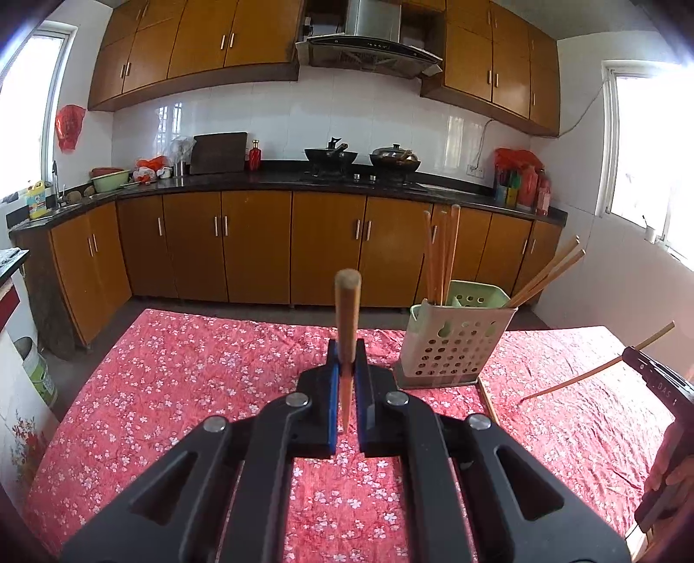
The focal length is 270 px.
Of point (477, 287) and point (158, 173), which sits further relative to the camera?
point (158, 173)

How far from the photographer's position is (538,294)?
5.890ft

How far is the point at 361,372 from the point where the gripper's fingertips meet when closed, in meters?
0.04

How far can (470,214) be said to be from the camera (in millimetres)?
1441

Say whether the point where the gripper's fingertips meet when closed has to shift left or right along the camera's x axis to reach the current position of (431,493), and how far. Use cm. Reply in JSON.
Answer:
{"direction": "right", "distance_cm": 1.9}

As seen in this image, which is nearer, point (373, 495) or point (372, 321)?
point (373, 495)

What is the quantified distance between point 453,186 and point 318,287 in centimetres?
133.1

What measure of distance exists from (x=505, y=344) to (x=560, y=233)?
5.951ft

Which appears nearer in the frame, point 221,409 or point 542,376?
point 221,409

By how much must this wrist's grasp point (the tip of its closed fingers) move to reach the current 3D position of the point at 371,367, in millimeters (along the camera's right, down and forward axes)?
(10, -2, -31)

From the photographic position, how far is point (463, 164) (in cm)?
184.5

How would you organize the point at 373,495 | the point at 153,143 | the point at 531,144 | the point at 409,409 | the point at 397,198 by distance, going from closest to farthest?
the point at 409,409, the point at 373,495, the point at 397,198, the point at 153,143, the point at 531,144

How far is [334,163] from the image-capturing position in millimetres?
1430

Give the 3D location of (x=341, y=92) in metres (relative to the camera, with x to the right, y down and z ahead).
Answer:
(-0.034, -1.348, 1.543)

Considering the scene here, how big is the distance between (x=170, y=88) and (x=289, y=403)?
86.31 inches

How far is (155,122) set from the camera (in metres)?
1.42

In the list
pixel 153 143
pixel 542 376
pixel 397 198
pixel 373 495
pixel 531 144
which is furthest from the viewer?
pixel 531 144

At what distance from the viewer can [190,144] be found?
1.49 m

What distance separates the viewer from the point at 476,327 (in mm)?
306

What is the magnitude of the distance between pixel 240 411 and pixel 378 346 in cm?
24.4

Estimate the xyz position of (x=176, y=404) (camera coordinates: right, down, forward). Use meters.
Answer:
(-0.221, 0.159, 0.270)

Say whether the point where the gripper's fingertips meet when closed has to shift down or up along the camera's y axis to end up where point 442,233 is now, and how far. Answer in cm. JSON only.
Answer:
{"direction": "up", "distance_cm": 7.8}

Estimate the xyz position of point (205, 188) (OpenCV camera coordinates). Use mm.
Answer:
(-753, -506, 1224)

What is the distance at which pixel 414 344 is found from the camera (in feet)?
1.07

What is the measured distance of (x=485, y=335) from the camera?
0.32 m

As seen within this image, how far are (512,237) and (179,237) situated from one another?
2.10m

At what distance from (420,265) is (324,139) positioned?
1097mm
